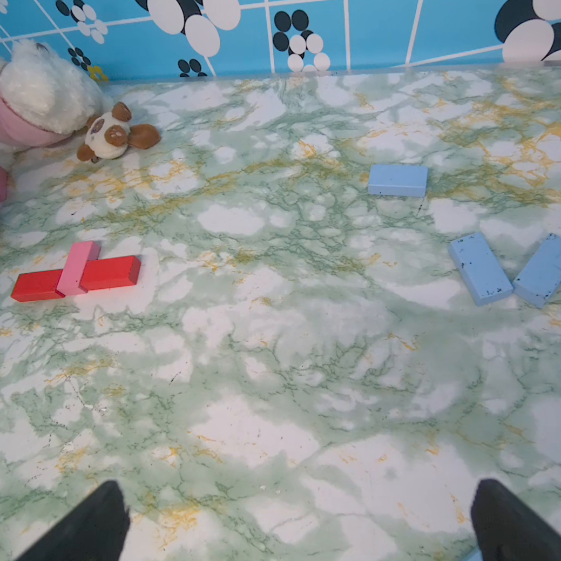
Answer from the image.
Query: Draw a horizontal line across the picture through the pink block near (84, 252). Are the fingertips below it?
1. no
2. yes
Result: 2.
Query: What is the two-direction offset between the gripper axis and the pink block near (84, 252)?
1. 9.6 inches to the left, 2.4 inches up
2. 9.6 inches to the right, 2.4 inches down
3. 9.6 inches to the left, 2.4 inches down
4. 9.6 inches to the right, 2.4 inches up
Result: 3.
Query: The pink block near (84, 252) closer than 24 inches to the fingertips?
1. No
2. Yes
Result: 2.
